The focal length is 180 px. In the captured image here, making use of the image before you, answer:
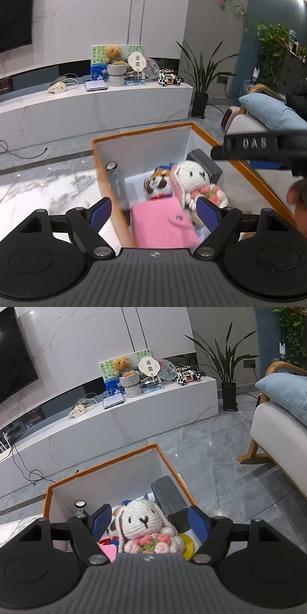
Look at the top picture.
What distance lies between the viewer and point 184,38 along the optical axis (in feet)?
4.213

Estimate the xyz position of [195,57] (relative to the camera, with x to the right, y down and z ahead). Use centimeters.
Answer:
(37.9, -86.0, 138.7)

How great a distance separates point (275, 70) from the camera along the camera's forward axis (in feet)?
5.233

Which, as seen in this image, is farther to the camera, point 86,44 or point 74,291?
point 86,44

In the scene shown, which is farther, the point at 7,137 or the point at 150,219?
the point at 7,137

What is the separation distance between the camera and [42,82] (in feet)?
3.549

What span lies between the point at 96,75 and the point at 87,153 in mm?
611

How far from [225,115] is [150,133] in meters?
1.230

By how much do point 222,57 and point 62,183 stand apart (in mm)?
1820

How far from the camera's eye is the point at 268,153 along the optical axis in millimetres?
106

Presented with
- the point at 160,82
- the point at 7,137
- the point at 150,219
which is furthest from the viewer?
the point at 160,82

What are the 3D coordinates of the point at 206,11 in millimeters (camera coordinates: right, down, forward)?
(480, -1305, 1167)

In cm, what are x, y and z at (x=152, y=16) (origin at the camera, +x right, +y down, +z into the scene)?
(-1.1, -106.8, 107.4)

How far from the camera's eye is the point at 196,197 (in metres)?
0.255

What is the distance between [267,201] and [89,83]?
1275 mm

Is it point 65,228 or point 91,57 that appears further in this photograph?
point 91,57

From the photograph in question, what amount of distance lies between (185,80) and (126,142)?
1455 mm

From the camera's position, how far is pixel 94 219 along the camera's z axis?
102 mm

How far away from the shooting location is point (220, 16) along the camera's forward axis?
1232 mm

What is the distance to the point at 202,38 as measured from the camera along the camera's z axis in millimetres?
1326

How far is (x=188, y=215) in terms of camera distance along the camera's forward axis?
0.847 ft

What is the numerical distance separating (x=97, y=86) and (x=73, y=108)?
0.719 ft

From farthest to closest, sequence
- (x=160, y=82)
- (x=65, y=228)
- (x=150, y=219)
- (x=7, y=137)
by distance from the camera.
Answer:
(x=160, y=82) > (x=7, y=137) > (x=150, y=219) > (x=65, y=228)
